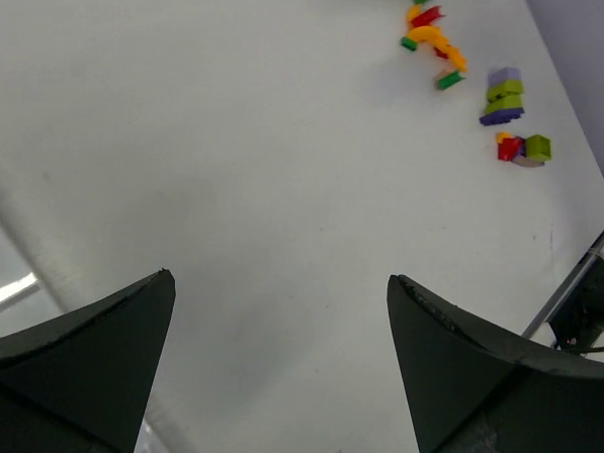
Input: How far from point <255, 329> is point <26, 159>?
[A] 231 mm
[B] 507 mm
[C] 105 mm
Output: [A]
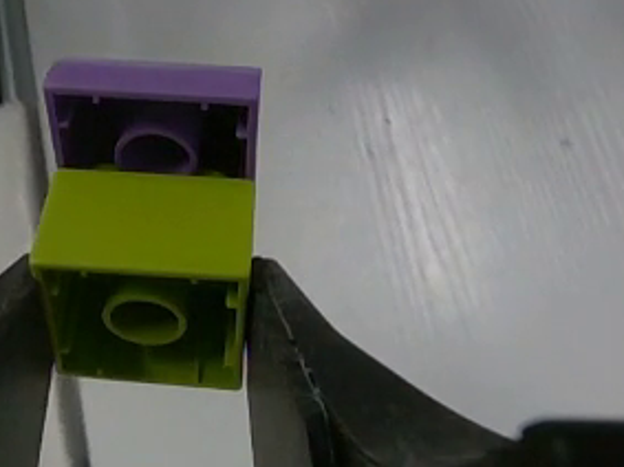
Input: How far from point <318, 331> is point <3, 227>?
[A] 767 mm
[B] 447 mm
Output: [B]
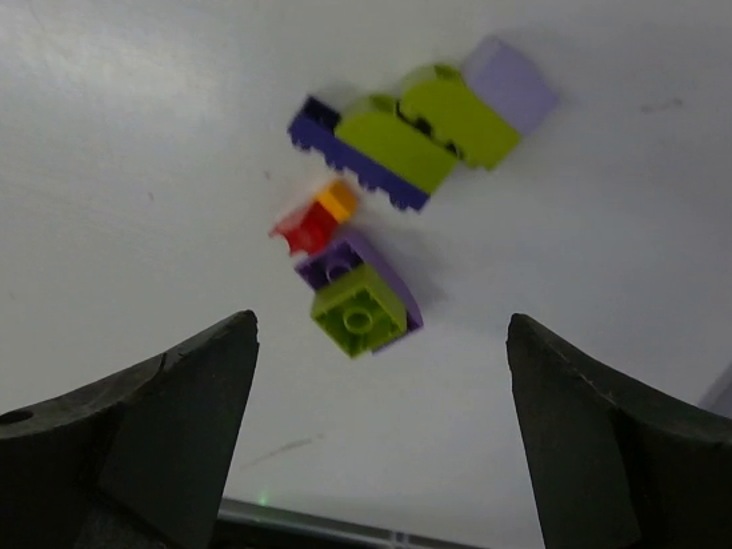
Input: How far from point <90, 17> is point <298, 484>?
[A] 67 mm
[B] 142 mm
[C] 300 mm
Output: [C]
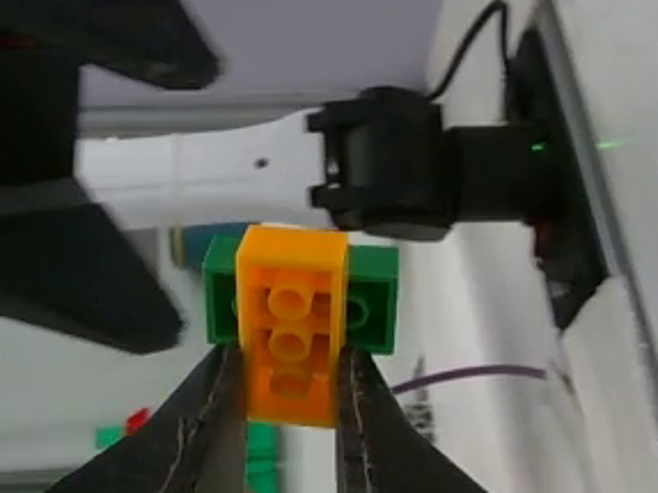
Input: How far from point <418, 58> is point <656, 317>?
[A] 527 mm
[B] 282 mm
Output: [A]
